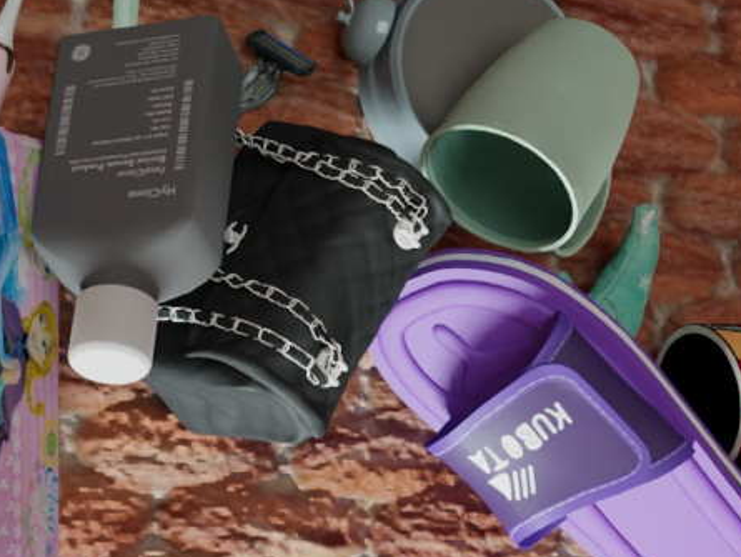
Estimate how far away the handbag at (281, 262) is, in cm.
72.4
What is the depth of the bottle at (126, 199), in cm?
70.1
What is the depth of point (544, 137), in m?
0.737
